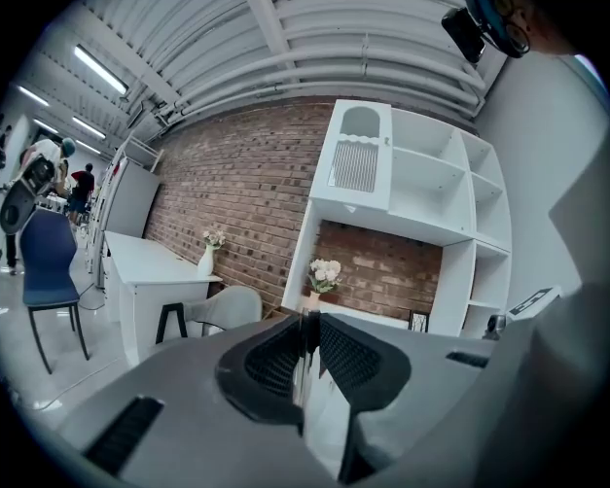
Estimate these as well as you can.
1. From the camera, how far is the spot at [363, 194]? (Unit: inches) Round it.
20
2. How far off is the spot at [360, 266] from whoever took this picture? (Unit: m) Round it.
0.77
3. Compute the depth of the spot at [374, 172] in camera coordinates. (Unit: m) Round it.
0.51
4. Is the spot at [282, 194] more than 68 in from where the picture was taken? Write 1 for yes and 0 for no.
0
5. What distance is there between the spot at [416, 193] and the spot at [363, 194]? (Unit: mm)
470
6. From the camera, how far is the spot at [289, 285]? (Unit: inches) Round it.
21
